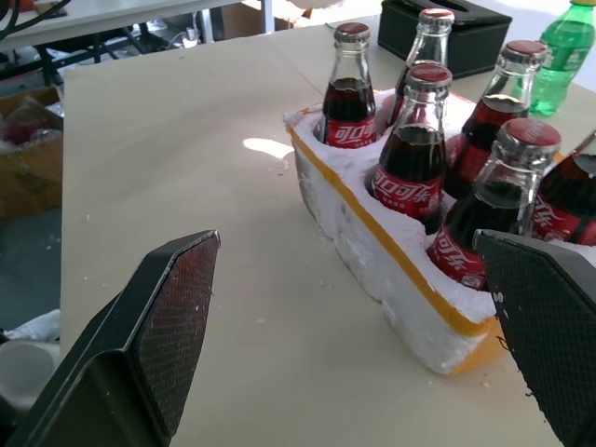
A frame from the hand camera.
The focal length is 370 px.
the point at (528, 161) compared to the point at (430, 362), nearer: The point at (528, 161).
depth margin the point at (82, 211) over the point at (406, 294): 183 mm.
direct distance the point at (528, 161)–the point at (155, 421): 198 mm.
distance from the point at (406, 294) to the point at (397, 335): 74 mm.
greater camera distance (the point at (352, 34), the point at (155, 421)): The point at (352, 34).
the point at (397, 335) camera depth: 306 mm.
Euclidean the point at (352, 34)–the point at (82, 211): 358 mm.
